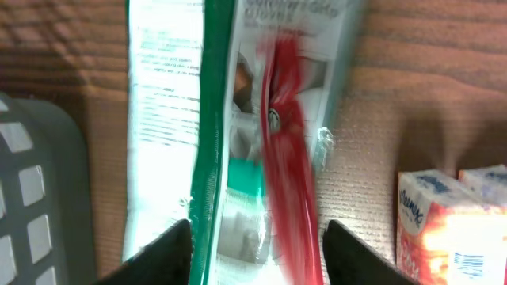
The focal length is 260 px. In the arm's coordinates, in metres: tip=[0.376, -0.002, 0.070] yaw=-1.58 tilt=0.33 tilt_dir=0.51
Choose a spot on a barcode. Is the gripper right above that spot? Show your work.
Barcode: pixel (469, 264)
Spot straight below the gripper: (270, 182)
Gap right in the image ≈ 0.091 m
Gap up in the image ≈ -0.019 m
Image right, in the arm's axes = (cos(yaw), sin(yaw)) = (cos(-1.58), sin(-1.58)) = (-0.009, -1.000)
Image up, in the arm's axes = (-sin(yaw), cos(yaw)) = (1.000, -0.009)
Move = gap right * image right + gap up * image up = 0.091 * (-0.009, -1.000) + (-0.019) * (1.000, -0.009) = (-0.020, -0.091) m
Goal = tip + move = (0.376, -0.002) + (-0.020, -0.091) = (0.356, -0.093) m
Length of the move = sqrt((-0.020)^2 + (-0.091)^2) = 0.093 m
Lined up (within 0.02 m)? 0.093 >= 0.02, so no
